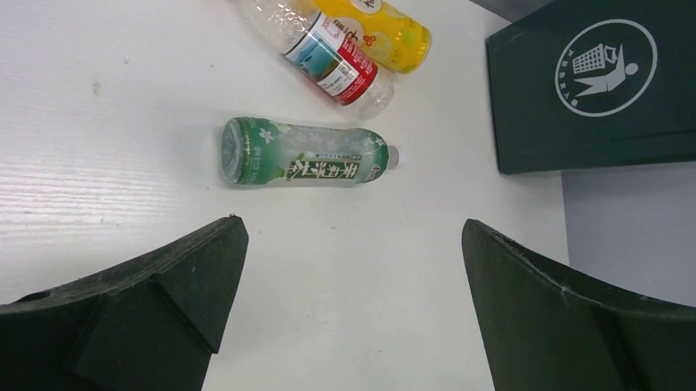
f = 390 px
To be level with the bottle at pixel [274, 153], the gripper must still advance 162 mm.
Measured left/right from the fingertips, the bottle at pixel [274, 153] sits 80 mm to the left.
